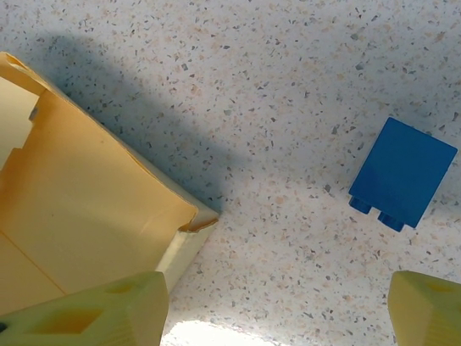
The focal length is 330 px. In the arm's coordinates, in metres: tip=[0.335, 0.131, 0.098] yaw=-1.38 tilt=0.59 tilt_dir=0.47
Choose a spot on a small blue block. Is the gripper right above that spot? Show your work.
Small blue block: at (408, 163)
Going straight down, the gripper lands at: (306, 245)
Offset right in the picture ~ 0.047 m
Offset up in the picture ~ 0.040 m
Picture right, in the arm's axes = (cos(yaw), sin(yaw)) = (cos(-1.38), sin(-1.38)) = (0.190, -0.982)
Picture up, in the arm's axes = (-sin(yaw), cos(yaw)) = (0.982, 0.190)
Move = offset right * picture right + offset up * picture up = 0.047 * (0.190, -0.982) + 0.040 * (0.982, 0.190) = (0.048, -0.039) m
Goal = tip + move = (0.335, 0.131) + (0.048, -0.039) = (0.383, 0.092) m
Distance to move = sqrt(0.048**2 + (-0.039)**2) = 0.062 m
Lined up (within 0.02 m)? 0.062 >= 0.02, so no
